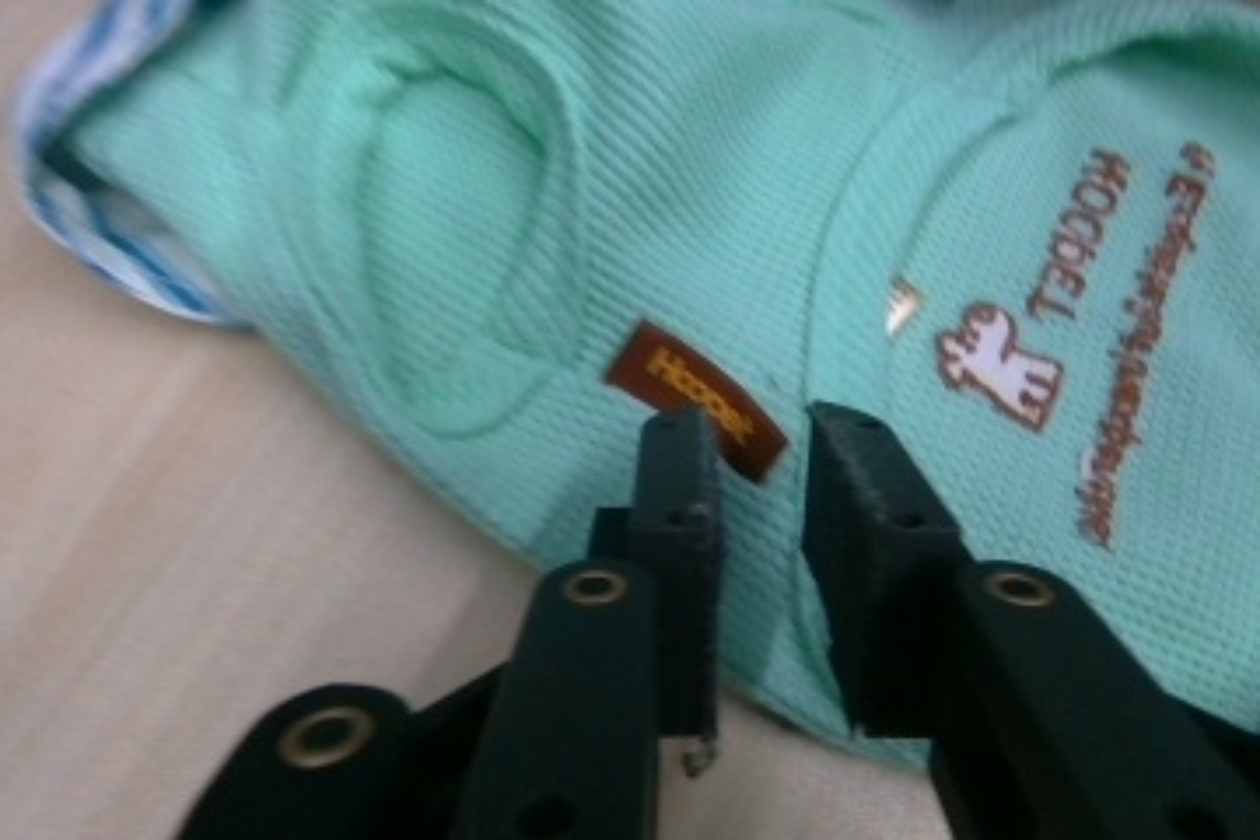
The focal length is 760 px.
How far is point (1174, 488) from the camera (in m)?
0.136
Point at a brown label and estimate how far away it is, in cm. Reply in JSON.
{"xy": [694, 397], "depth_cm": 10.5}
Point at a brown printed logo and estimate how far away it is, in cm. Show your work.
Position in the image: (1002, 358)
Opposite edges: (959, 329), (1046, 416)
Size in pixels = √((1046 − 959)² + (416 − 329)²) = 123 px
Actual size ≈ 2.2 cm
Depth = focal length × actual size / size in pixels = 760 × 2.2 / 123 = 13.6 cm
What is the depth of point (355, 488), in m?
0.122
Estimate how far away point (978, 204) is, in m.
0.153
